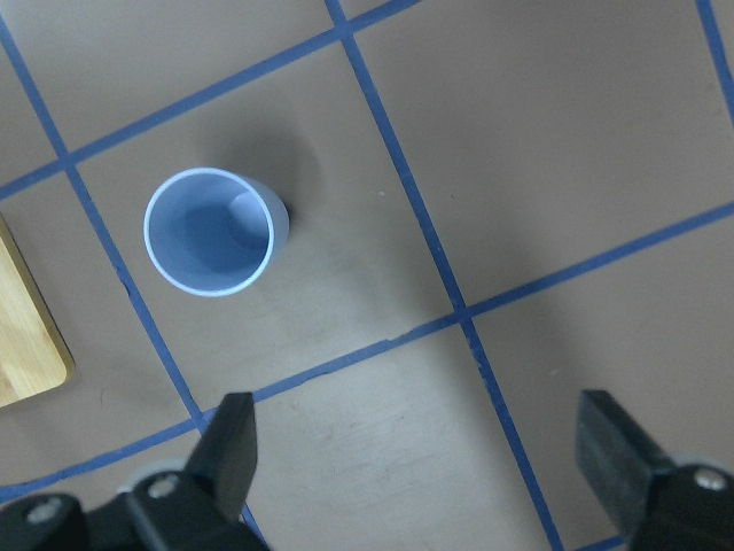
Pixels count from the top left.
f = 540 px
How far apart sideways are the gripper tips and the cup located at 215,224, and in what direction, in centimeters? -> About 14.0cm to the left.
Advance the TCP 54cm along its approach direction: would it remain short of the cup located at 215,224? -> No
